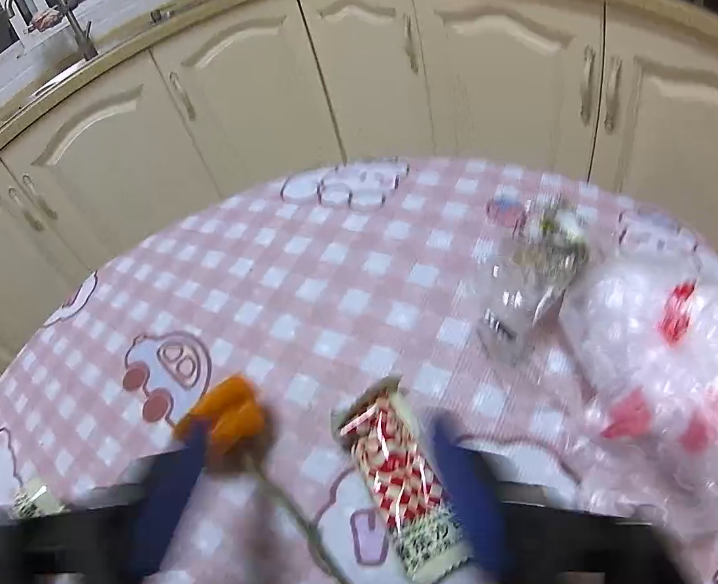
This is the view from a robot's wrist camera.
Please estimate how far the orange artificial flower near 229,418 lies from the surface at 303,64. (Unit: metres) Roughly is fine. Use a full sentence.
As the crow flies, the orange artificial flower near 229,418 to the surface at 303,64 is 1.14 metres.
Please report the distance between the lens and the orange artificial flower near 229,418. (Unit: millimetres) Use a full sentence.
The z-distance from the camera to the orange artificial flower near 229,418 is 129 millimetres.
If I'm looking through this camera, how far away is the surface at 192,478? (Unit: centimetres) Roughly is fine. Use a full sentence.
Measured from the camera, the surface at 192,478 is 9 centimetres away.
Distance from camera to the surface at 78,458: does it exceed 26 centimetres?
no
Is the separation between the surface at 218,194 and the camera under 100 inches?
yes
